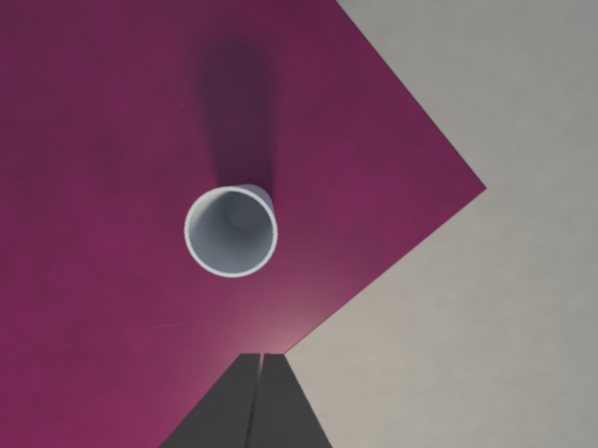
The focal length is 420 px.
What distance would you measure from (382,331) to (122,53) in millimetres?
973

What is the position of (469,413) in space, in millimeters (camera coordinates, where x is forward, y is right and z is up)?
(1215, 494, -551)

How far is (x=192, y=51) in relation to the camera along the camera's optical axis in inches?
16.15

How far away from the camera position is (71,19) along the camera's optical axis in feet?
1.328

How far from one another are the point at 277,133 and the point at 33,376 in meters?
0.397

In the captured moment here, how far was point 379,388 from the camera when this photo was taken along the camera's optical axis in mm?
1200

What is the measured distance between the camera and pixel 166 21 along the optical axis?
1.328ft

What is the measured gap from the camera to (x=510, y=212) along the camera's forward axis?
109.2 centimetres

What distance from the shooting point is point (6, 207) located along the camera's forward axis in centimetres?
44.3

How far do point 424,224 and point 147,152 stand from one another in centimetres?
29.9

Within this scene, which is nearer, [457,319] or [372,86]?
[372,86]

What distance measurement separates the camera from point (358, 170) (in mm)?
433

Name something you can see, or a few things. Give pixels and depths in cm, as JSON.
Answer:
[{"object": "cup", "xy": [232, 230], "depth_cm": 42.8}]

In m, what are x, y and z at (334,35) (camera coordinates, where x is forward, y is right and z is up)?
(0.406, 0.035, 0.182)

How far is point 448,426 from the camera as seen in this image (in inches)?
48.16

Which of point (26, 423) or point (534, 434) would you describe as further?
point (534, 434)

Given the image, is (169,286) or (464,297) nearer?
(169,286)

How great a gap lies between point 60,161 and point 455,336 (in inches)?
42.08
